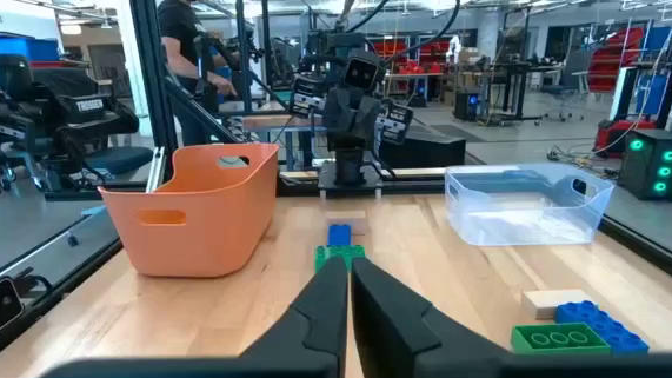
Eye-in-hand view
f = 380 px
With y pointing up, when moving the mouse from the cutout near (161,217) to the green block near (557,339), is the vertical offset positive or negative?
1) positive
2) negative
2
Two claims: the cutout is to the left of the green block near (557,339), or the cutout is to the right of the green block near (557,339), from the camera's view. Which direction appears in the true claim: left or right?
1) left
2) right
1
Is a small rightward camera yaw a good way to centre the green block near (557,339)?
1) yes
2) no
1
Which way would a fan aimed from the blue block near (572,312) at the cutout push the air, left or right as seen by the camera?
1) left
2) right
1
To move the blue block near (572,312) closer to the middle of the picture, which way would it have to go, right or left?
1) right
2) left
2
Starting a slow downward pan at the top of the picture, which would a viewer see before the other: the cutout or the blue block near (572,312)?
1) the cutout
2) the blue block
1
